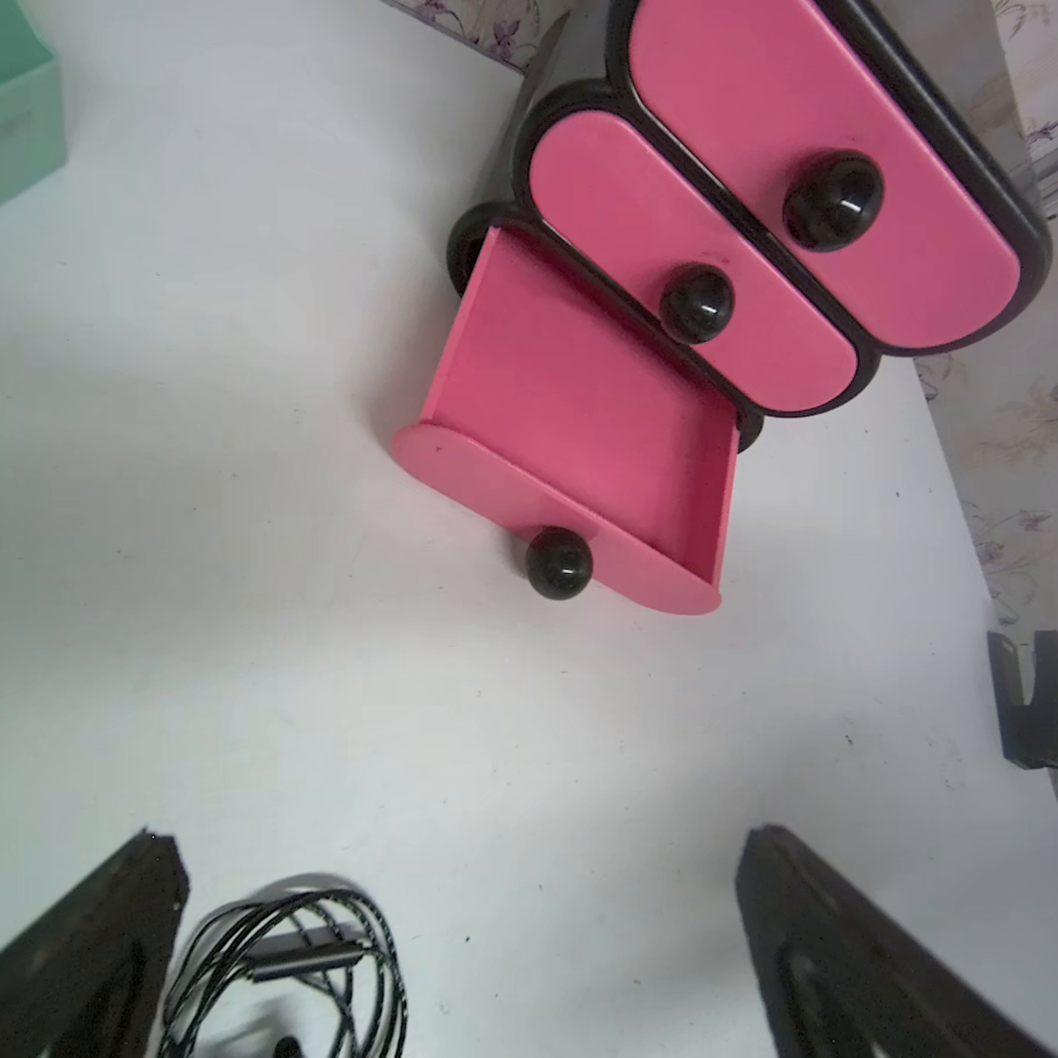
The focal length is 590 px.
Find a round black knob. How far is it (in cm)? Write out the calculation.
Location: (837, 196)
Edges: (804, 171), (865, 232)
Size in the image = √((865 - 804)² + (232 - 171)²) = 86 px
Physical size ≈ 2.8 cm
Distance from the camera = focal length × physical size / size in the image = 590 × 2.8 / 86 = 19.2 cm
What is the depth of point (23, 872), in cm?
17.1
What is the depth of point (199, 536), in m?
0.220
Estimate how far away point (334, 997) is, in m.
0.198
